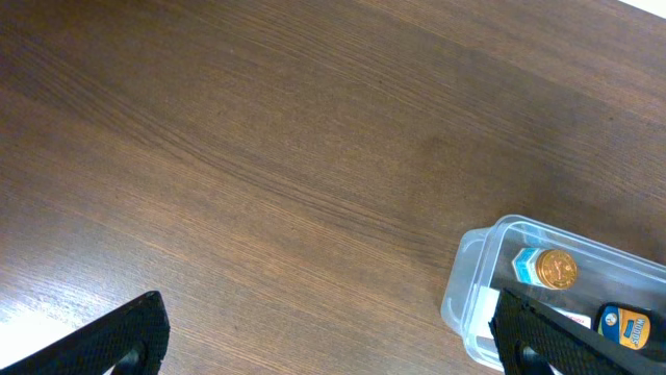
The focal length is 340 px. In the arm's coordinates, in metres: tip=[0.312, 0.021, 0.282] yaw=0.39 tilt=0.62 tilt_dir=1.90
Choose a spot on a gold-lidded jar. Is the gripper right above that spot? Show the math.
Gold-lidded jar: at (556, 264)
Where the gripper would land: (321, 258)
Gap right in the image ≈ 0.238 m
Gap up in the image ≈ 0.000 m
Image right, in the arm's axes = (cos(yaw), sin(yaw)) = (cos(0.39), sin(0.39)) = (0.925, 0.380)
Image up, in the arm's axes = (-sin(yaw), cos(yaw)) = (-0.380, 0.925)
Move = gap right × image right + gap up × image up = 0.238 × (0.925, 0.380) + 0.000 × (-0.380, 0.925) = (0.220, 0.090) m
New position = tip + move = (0.312, 0.021) + (0.220, 0.090) = (0.532, 0.111) m
Distance to move = √(0.220² + 0.090²) = 0.238 m
Lined up (within 0.02 m)? 0.238 ≥ 0.02, so no
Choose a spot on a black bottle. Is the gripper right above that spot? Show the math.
Black bottle: at (630, 324)
Where the gripper would land: (321, 258)
Gap right in the image ≈ 0.333 m
Gap up in the image ≈ -0.066 m
Image right, in the arm's axes = (cos(yaw), sin(yaw)) = (cos(0.39), sin(0.39)) = (0.925, 0.380)
Image up, in the arm's axes = (-sin(yaw), cos(yaw)) = (-0.380, 0.925)
Move = gap right × image right + gap up × image up = 0.333 × (0.925, 0.380) + (-0.066) × (-0.380, 0.925) = (0.333, 0.065) m
New position = tip + move = (0.312, 0.021) + (0.333, 0.065) = (0.645, 0.086) m
Distance to move = √(0.333² + 0.065²) = 0.339 m
Lined up (within 0.02 m)? 0.339 ≥ 0.02, so no
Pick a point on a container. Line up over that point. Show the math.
Container: at (477, 276)
Where the gripper would land: (321, 258)
Gap right in the image ≈ 0.138 m
Gap up in the image ≈ -0.010 m
Image right, in the arm's axes = (cos(yaw), sin(yaw)) = (cos(0.39), sin(0.39)) = (0.925, 0.380)
Image up, in the arm's axes = (-sin(yaw), cos(yaw)) = (-0.380, 0.925)
Move = gap right × image right + gap up × image up = 0.138 × (0.925, 0.380) + (-0.010) × (-0.380, 0.925) = (0.131, 0.043) m
New position = tip + move = (0.312, 0.021) + (0.131, 0.043) = (0.443, 0.064) m
Distance to move = √(0.131² + 0.043²) = 0.138 m
Already lined up (within 0.02 m)? 0.138 ≥ 0.02, so no
